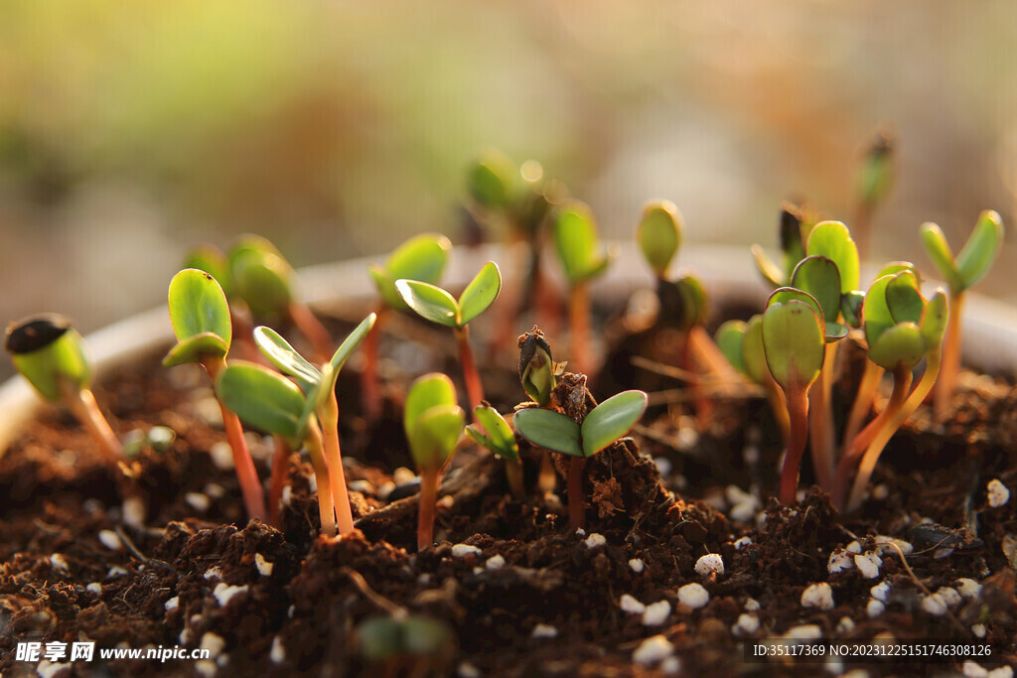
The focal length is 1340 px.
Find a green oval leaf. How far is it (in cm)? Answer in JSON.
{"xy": [794, 343], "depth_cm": 20.1}
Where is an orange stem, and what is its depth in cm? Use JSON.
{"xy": [427, 507], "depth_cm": 20.9}
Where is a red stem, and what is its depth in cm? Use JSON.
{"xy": [240, 453], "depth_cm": 22.4}
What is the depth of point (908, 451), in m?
0.24
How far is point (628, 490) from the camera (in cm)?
21.6
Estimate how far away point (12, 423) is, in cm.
27.5
